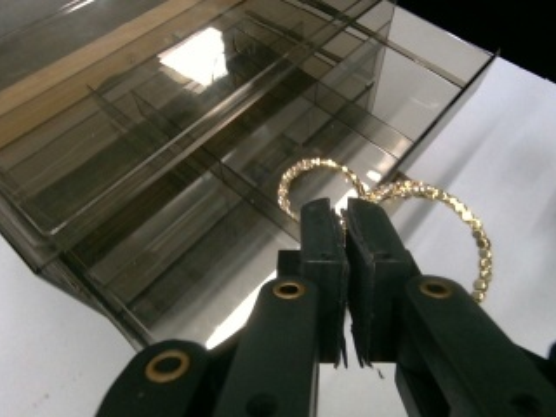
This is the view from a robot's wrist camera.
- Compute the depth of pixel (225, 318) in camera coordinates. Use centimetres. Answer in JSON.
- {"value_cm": 22.7}
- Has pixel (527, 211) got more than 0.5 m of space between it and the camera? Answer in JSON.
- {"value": false}
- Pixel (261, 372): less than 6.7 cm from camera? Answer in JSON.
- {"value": true}
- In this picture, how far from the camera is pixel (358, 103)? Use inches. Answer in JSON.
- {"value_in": 11.0}
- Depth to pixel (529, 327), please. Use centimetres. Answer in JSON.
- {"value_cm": 21.7}
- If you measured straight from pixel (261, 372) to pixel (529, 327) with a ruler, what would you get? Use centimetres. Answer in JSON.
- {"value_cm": 23.0}
